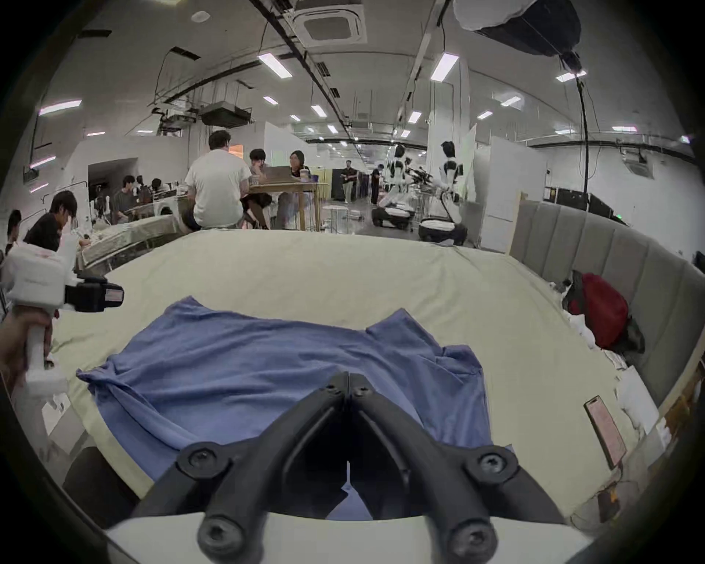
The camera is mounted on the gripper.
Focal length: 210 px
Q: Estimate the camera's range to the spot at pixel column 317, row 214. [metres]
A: 2.39
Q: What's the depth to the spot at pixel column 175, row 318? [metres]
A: 0.34
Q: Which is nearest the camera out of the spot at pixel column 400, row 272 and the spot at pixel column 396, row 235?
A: spot at pixel column 400, row 272
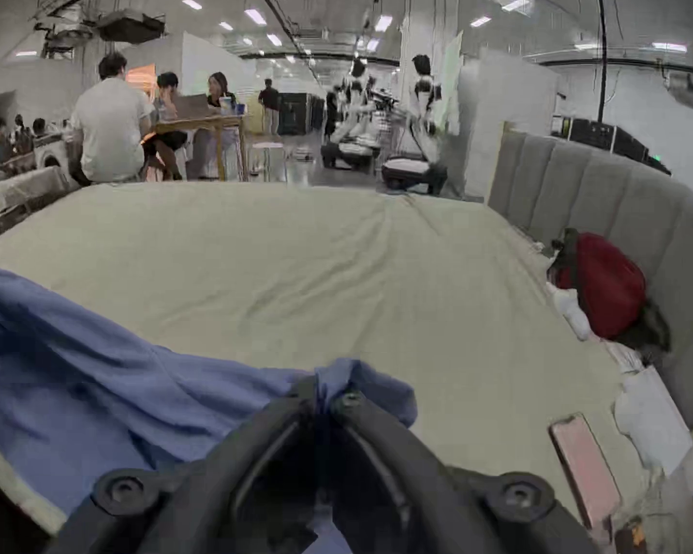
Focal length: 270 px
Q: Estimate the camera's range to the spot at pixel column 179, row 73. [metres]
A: 4.40
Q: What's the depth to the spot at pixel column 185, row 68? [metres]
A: 4.48
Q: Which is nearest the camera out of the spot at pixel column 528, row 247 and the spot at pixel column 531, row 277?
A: spot at pixel column 531, row 277
